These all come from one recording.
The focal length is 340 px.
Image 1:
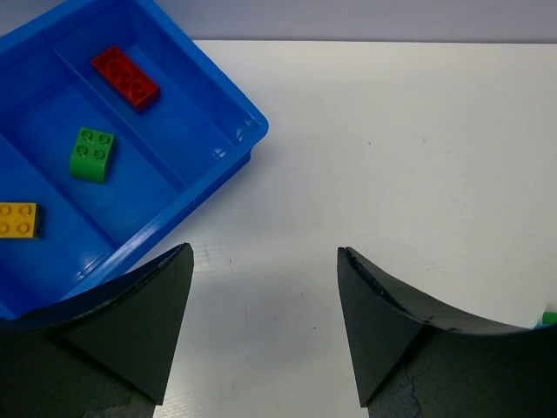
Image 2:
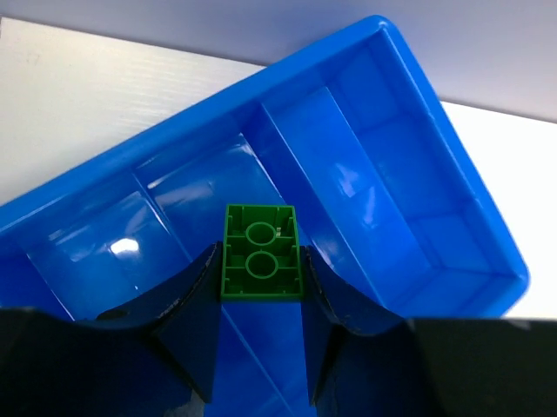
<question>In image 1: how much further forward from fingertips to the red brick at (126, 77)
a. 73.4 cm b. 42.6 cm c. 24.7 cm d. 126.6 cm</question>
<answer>c</answer>
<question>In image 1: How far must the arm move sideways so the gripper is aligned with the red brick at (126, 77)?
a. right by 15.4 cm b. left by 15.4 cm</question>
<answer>b</answer>
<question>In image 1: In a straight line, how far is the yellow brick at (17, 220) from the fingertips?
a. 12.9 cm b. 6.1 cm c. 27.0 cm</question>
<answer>c</answer>
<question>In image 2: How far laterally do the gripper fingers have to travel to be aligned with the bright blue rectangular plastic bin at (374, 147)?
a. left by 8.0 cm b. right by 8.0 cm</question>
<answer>b</answer>
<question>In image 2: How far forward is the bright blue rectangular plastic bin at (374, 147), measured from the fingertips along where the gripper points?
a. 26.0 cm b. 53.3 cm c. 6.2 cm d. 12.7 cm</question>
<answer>d</answer>
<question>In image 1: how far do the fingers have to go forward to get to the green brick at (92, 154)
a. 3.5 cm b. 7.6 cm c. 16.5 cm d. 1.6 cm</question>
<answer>c</answer>
